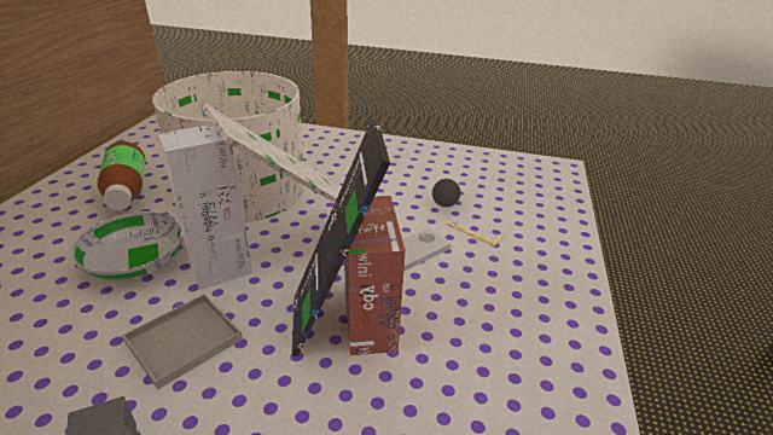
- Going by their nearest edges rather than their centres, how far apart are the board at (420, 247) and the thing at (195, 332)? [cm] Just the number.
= 18.9
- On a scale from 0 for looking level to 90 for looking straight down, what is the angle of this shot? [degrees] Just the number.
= 34
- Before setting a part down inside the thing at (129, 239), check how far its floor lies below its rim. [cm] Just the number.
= 2.2
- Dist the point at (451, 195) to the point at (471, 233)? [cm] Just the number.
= 6.3
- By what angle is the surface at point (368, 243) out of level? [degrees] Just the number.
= 0
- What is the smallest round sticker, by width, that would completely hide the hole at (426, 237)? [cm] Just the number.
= 2.0
